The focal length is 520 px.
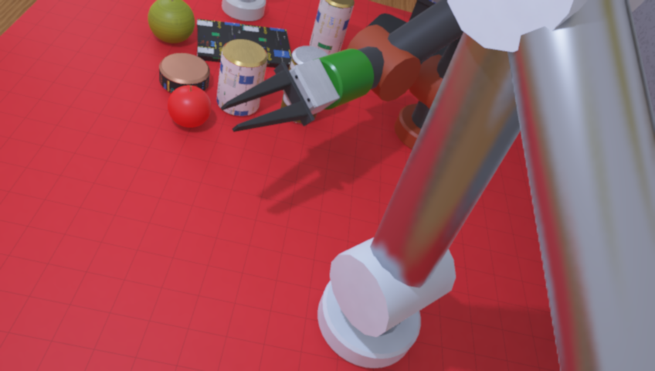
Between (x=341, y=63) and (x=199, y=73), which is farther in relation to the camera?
(x=199, y=73)

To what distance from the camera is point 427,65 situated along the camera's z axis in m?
0.891

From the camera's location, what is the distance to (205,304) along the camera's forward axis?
654 millimetres

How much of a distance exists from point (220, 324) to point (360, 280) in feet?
0.632

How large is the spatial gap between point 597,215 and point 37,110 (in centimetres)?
79.4

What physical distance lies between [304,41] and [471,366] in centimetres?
73.0

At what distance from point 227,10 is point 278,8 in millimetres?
130

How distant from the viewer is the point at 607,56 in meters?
0.305

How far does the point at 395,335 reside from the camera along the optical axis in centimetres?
64.9

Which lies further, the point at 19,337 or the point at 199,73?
the point at 199,73

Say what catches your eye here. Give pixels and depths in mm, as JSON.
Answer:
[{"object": "can", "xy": [331, 25], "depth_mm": 1031}, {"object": "book", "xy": [230, 31], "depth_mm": 1051}]

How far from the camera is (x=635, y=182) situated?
0.954 ft

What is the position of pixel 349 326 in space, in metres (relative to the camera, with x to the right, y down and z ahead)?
(0.027, 0.172, 0.642)

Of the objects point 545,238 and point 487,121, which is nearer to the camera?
point 545,238

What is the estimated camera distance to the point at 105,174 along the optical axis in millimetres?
752

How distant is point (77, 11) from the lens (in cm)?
99.4

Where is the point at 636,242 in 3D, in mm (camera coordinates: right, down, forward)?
(168, 31, 285)

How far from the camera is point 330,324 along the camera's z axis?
0.639 metres
